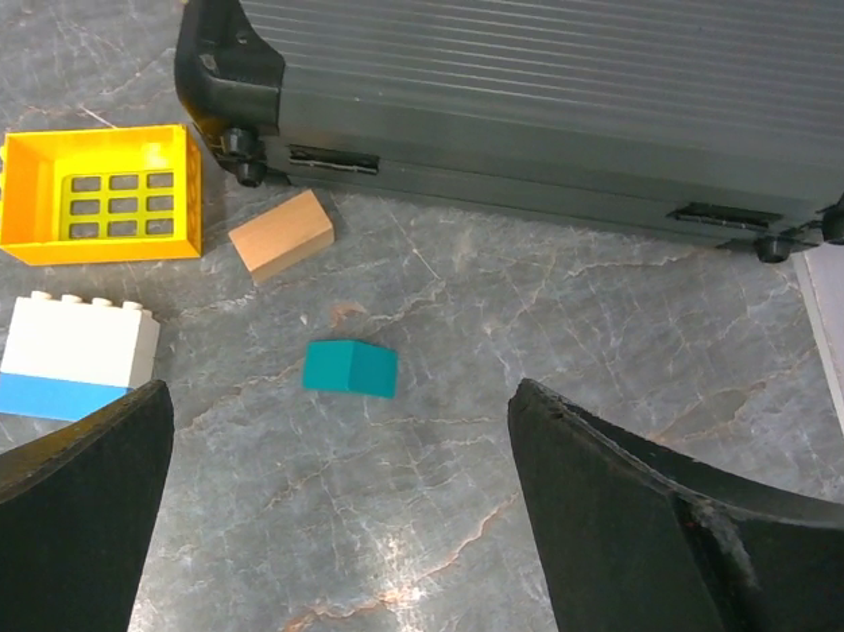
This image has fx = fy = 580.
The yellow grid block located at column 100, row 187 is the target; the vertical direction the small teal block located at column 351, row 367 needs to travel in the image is up.
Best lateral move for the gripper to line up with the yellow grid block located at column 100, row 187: left.
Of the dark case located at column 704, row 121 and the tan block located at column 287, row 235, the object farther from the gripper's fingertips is the dark case.
